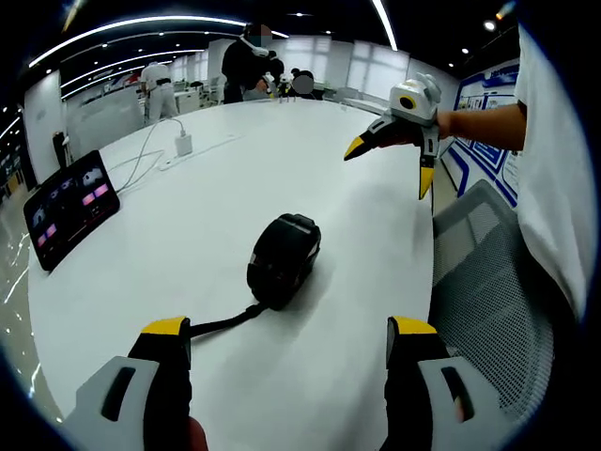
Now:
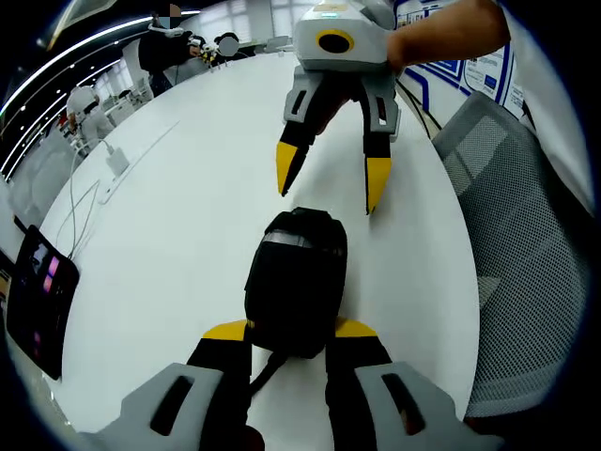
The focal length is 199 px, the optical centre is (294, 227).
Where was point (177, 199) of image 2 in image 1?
[230, 192]
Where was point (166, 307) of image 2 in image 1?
[196, 252]
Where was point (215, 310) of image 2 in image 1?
[231, 265]
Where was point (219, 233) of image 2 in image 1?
[253, 223]
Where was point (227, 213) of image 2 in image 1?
[263, 214]
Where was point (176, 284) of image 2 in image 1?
[210, 241]
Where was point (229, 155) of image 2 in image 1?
[277, 178]
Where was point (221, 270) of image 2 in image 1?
[246, 244]
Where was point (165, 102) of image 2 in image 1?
[236, 112]
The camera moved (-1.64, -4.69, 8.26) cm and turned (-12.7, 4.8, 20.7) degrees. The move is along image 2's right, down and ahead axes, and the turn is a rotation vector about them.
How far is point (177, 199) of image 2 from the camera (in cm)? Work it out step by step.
In image 1: (230, 192)
Lens distortion: too large to triangulate
Estimated depth ≈ 22.6 cm
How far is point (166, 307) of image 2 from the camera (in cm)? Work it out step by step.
In image 1: (196, 252)
Lens distortion: too large to triangulate
Estimated depth ≈ 14.8 cm
